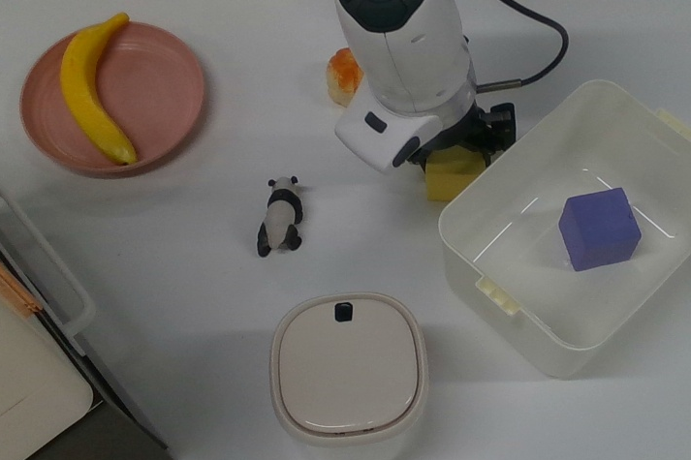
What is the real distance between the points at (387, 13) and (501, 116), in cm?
25.4
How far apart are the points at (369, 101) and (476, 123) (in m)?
0.13
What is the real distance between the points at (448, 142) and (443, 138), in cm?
1.1
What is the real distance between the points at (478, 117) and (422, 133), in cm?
10.7
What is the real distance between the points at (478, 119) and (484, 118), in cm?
1.3
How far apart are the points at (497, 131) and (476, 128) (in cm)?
2.4
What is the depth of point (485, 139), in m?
0.88
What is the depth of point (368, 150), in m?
0.73
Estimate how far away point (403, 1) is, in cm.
59.2
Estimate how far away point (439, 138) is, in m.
0.78
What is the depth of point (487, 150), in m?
0.88
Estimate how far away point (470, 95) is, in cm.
73.8
